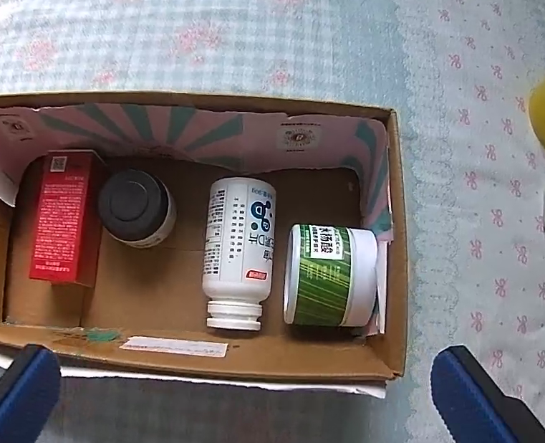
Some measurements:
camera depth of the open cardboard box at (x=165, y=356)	24 centimetres.
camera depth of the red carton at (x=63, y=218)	30 centimetres.
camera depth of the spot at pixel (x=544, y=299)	34 centimetres.
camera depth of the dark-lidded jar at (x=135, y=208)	30 centimetres.
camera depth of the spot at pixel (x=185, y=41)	39 centimetres.
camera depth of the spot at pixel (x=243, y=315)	30 centimetres.
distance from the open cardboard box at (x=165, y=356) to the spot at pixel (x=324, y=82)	27 centimetres.
